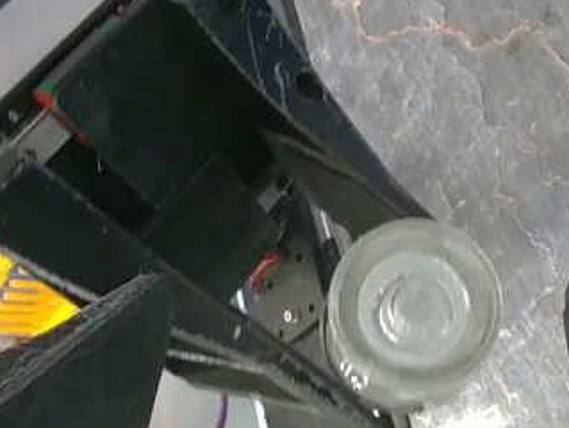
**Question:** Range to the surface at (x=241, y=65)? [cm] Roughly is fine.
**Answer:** Roughly 19 cm.

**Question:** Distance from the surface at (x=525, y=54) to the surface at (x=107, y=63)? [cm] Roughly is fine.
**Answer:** Roughly 26 cm.

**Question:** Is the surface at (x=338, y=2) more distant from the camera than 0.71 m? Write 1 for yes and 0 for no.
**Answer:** 0

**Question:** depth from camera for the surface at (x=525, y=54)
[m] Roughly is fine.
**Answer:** Roughly 0.36 m.

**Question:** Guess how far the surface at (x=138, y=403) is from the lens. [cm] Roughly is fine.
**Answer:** Roughly 13 cm.

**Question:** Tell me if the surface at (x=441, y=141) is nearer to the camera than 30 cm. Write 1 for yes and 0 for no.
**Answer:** 0

